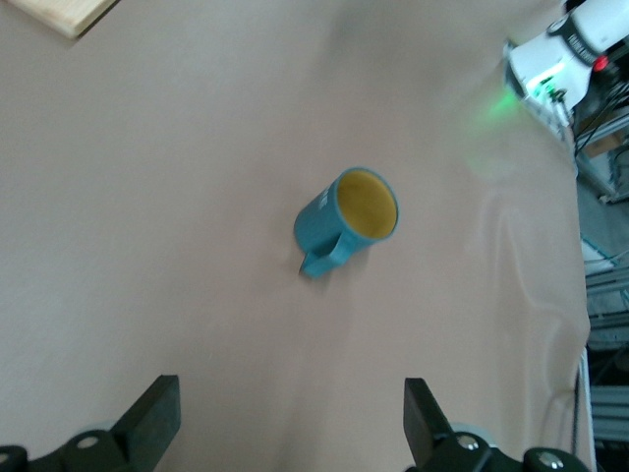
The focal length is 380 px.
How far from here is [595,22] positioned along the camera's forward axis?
30.22 inches

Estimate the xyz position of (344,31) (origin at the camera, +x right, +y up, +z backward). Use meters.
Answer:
(0.044, 0.342, -0.622)

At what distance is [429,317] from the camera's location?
1.680 ft

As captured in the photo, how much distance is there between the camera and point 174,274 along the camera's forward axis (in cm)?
36.3

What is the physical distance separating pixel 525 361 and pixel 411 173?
0.339m

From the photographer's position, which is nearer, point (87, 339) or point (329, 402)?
point (87, 339)

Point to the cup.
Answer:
(345, 222)

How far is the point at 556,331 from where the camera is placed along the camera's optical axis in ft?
2.136

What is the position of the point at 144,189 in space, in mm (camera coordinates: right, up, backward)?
(-170, 50, -374)

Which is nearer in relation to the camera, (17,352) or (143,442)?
(143,442)

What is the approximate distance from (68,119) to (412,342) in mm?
451

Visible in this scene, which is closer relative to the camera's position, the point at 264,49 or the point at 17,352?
the point at 17,352

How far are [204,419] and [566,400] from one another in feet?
1.883

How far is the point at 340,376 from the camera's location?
417 mm

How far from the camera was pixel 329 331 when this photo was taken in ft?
1.404

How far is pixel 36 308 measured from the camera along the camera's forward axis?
30.0 cm

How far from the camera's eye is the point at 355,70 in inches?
23.79

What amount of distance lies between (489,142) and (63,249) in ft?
2.383
